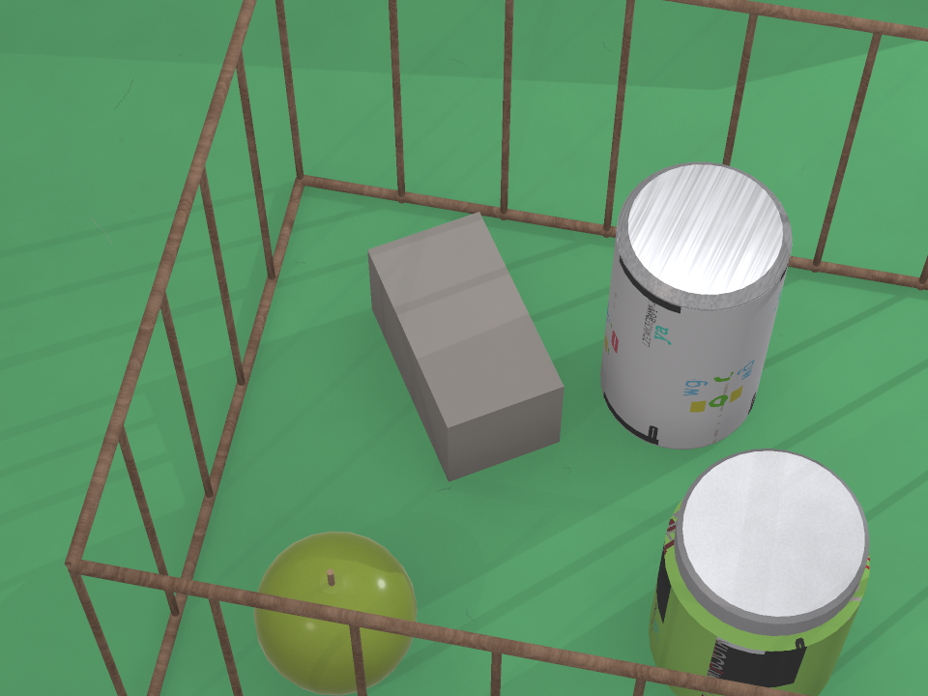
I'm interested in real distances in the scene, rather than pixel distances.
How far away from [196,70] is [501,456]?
246mm

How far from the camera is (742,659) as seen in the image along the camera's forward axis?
2.557ft

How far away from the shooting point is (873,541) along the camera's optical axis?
0.88 metres

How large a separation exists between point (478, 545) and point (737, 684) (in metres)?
0.23

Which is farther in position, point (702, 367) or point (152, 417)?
point (152, 417)

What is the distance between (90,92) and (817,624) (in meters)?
0.43

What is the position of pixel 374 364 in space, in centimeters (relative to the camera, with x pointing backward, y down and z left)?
(-92.1, 0.7, 3.8)

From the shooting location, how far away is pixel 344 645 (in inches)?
31.69

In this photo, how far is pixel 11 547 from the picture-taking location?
0.88m

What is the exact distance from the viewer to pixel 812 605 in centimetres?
75.6

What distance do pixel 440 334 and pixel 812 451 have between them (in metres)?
0.16

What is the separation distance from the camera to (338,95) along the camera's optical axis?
39.03 inches

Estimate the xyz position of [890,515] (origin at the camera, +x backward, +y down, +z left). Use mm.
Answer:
(-886, 69, -175)

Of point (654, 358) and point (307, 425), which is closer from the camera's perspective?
point (654, 358)

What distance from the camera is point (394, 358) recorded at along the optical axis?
920mm

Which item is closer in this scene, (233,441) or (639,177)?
(233,441)

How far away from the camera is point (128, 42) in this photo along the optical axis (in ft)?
3.30
